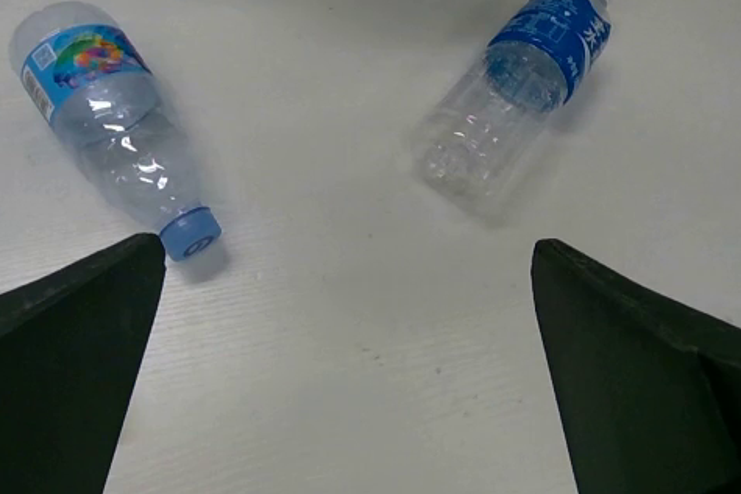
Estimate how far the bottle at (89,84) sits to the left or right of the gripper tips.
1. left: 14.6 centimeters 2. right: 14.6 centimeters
1
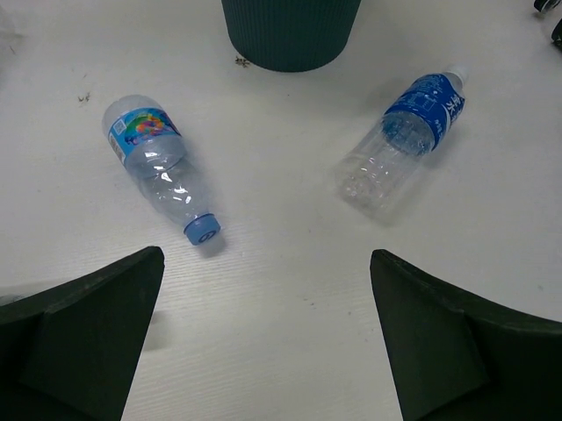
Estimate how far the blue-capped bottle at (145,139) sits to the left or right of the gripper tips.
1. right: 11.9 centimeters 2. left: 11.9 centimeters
2
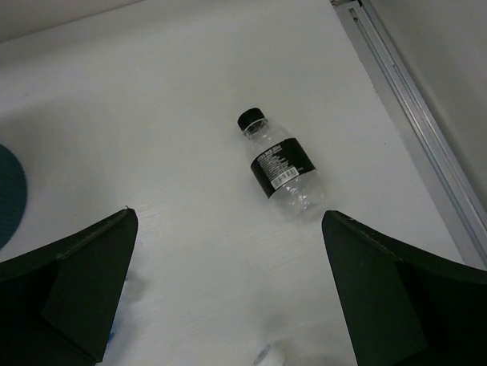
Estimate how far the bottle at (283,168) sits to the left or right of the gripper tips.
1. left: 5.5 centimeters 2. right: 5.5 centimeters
2
